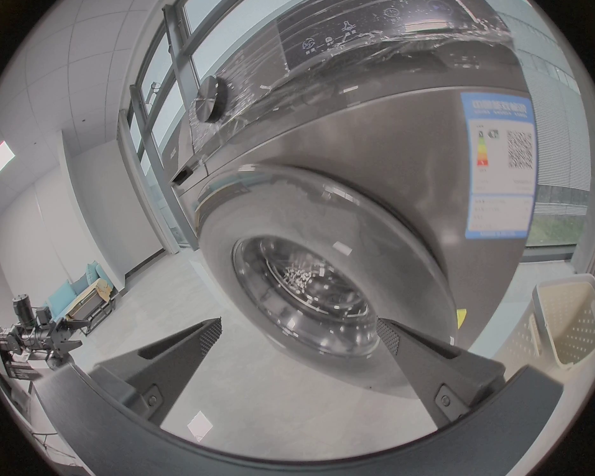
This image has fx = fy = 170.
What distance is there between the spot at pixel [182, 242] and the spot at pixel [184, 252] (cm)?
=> 18.6 cm
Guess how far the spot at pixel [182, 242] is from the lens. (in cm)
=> 241.4 cm
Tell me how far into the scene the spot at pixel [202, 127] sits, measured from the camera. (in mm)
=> 183 mm
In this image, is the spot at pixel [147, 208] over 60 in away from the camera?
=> yep
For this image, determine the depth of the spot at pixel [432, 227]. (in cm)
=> 11.6 cm
